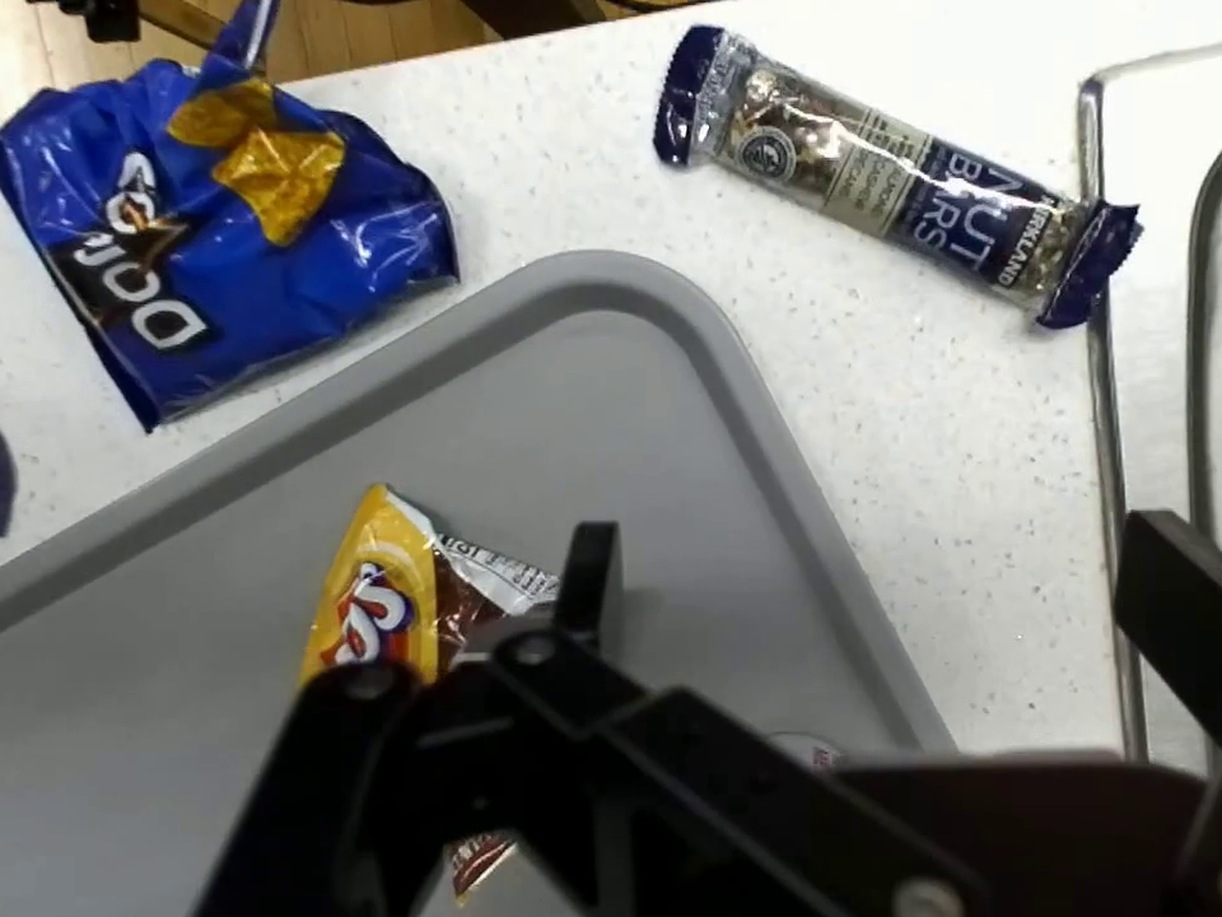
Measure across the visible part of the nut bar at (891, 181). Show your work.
Actual size ~ 15.9 cm
Edges: (664, 83), (1110, 276)
Size in pixels = sqrt((1110 - 664)**2 + (276 - 83)**2) = 486 px
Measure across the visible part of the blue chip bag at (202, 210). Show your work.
Actual size ~ 11.1 cm
Edges: (59, 287), (365, 123)
Size in pixels = sqrt((365 - 59)**2 + (287 - 123)**2) = 347 px
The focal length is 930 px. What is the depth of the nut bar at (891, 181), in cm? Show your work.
Distance from the camera = focal length * actual size / size in pixels = 930 * 15.9 / 486 = 30.4 cm
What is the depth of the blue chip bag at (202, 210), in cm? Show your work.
Distance from the camera = focal length * actual size / size in pixels = 930 * 11.1 / 347 = 29.7 cm
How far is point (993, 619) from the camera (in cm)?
33.7
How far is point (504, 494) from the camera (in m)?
0.345
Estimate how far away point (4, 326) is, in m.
0.357
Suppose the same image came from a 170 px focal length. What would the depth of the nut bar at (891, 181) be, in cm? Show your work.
Distance from the camera = focal length * actual size / size in pixels = 170 * 15.9 / 486 = 5.6 cm
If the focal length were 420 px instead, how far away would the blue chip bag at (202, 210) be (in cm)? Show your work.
Distance from the camera = focal length * actual size / size in pixels = 420 * 11.1 / 347 = 13.4 cm
